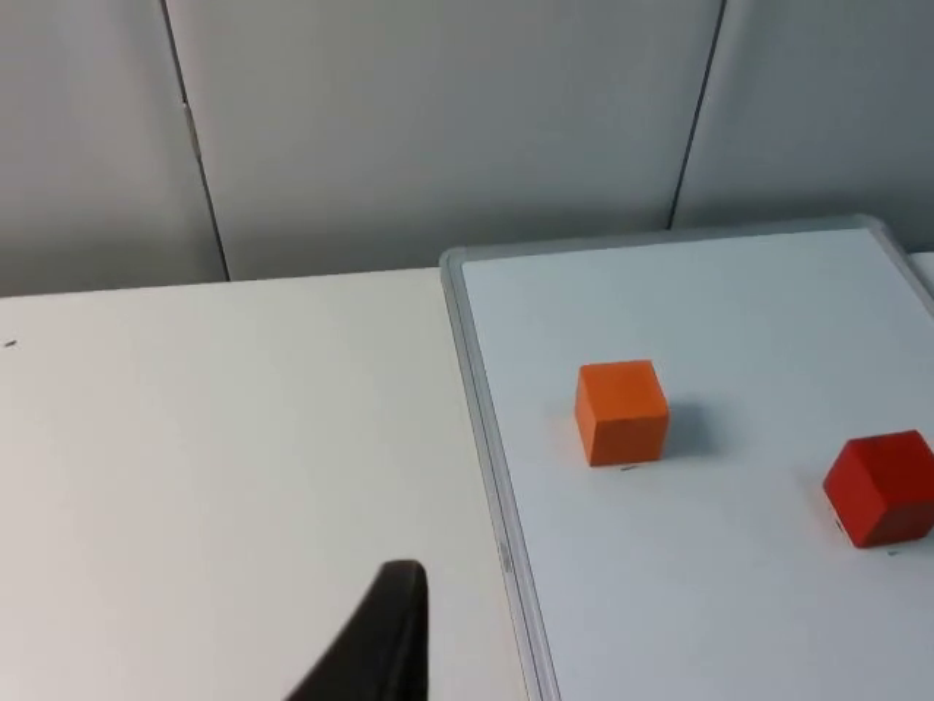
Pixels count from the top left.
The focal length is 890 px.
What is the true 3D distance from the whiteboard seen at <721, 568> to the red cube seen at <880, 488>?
about 10.5 centimeters
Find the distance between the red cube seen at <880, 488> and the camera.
about 53.9 centimeters
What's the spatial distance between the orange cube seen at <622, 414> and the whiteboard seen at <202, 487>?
about 28.2 centimeters
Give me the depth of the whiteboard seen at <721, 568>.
about 55.9 centimeters
